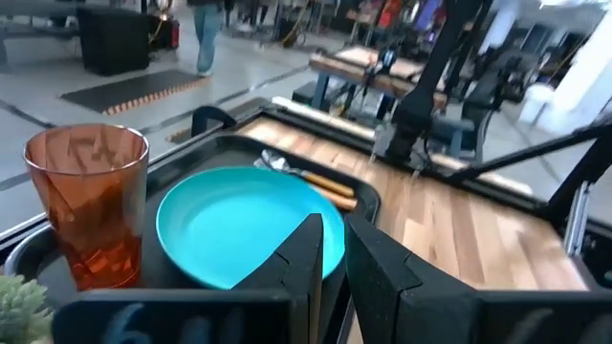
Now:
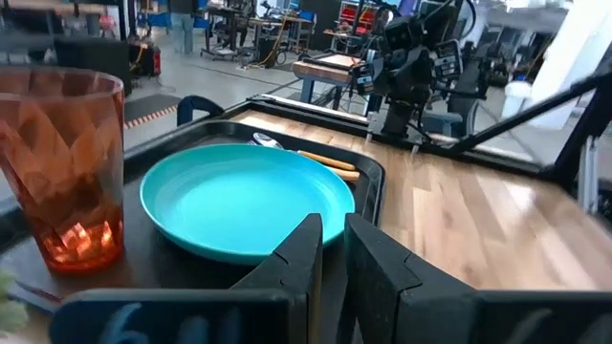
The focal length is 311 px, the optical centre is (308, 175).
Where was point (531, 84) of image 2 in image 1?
[554, 89]
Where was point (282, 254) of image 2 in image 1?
on the gripper
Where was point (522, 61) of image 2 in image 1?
[549, 62]
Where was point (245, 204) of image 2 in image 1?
[247, 232]
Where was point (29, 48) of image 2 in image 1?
[51, 13]
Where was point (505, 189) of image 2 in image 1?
[495, 223]
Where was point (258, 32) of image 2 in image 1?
[279, 9]
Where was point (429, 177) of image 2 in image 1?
[424, 205]
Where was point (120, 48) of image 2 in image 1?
[141, 18]
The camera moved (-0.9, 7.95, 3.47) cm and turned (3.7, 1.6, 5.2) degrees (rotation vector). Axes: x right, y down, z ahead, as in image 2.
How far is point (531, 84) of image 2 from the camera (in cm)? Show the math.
Match in image 1: (554, 89)
Lens distortion: small
Without the rotation = (554, 89) rotated by (-3.7, -1.6, -5.2) degrees = (529, 91)
Parallax in y = 91 - 84 = 7 px, too small to triangulate
Estimated depth ≈ 453.4 cm
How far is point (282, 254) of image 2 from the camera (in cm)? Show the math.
Match in image 1: it moves with the camera, so can't triangulate
Estimated depth ≈ 7.4 cm
